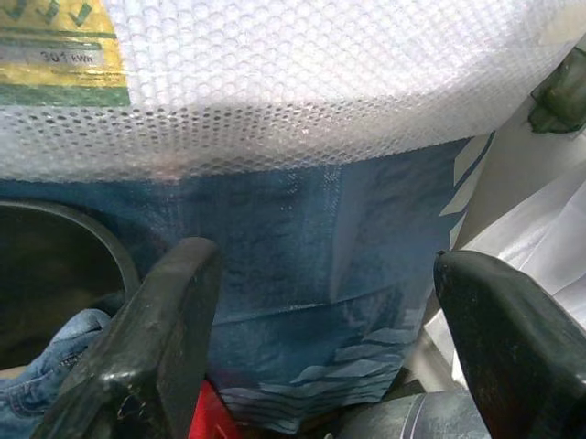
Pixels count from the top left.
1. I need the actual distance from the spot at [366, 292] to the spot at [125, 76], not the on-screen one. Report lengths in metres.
Around 0.40 metres
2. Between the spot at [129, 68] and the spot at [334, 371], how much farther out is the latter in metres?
Around 0.42 metres
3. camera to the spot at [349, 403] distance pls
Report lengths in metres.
Around 0.77 metres
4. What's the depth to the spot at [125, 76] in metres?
Around 0.22 metres
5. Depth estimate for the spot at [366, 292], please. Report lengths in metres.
Around 0.51 metres
